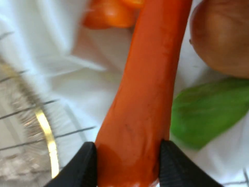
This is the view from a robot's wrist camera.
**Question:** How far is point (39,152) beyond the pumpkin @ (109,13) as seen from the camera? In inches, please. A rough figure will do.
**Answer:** ~4 inches

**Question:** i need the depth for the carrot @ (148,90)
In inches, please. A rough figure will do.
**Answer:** ~4 inches

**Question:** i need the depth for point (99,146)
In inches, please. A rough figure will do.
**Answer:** ~4 inches

